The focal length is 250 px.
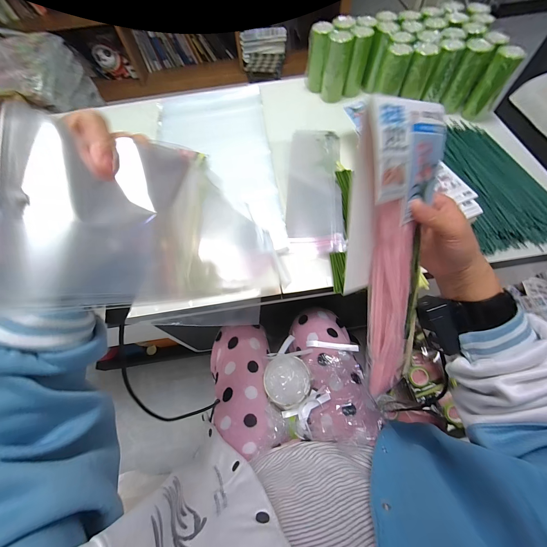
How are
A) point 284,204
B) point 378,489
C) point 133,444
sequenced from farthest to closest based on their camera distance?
point 133,444, point 284,204, point 378,489

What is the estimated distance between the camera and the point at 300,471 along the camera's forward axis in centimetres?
38.9

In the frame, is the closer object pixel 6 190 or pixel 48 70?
pixel 6 190

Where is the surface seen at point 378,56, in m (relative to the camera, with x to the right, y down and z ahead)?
(0.300, -0.620, 0.721)

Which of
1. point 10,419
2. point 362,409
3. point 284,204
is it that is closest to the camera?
point 10,419

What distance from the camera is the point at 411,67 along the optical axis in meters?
0.648

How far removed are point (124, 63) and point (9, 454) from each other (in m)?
2.581

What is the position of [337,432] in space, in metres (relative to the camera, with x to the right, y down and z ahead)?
(0.119, 0.299, 0.474)

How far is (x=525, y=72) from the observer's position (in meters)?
1.127

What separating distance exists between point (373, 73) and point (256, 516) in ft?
3.413

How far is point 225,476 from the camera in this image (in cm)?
39.9

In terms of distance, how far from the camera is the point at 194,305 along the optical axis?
0.505 metres

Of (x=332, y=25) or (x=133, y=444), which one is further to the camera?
(x=133, y=444)

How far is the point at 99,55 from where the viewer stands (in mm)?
1827

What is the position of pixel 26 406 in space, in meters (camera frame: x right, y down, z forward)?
(-0.198, 0.107, 0.202)

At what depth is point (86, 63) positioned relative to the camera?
6.368 ft

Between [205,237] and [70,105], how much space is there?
4.489ft

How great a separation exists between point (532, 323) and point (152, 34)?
8.769ft

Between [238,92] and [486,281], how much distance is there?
0.886 meters

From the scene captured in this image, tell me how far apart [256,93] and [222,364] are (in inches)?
32.30

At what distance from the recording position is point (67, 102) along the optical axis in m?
1.238

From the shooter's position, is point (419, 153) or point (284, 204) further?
point (284, 204)

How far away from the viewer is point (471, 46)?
0.631 metres
